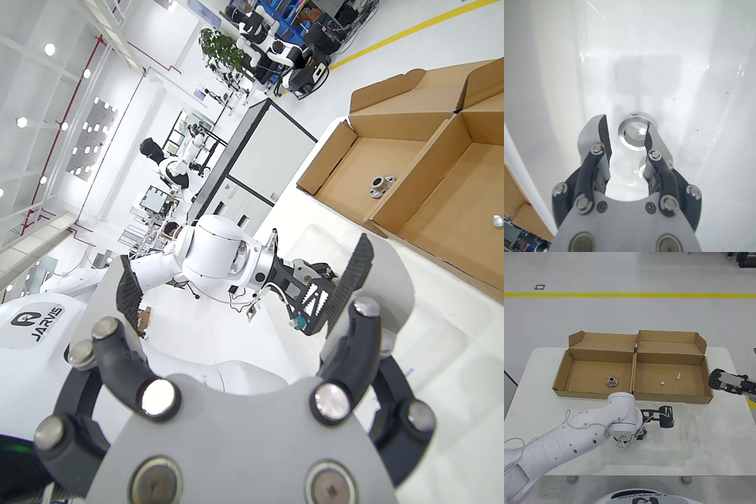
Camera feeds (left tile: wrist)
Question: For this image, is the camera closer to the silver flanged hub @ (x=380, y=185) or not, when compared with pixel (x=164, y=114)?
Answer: Yes

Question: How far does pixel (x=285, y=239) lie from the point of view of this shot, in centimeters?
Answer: Its depth is about 72 centimeters.

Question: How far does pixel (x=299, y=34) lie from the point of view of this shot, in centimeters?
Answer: 308 centimeters, roughly.

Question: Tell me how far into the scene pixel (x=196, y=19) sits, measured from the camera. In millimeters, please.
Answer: 3694 millimeters from the camera.

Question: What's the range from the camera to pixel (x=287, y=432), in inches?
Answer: Looks like 2 inches.

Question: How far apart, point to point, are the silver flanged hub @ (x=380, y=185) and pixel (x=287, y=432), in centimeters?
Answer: Straight line: 51 centimeters.

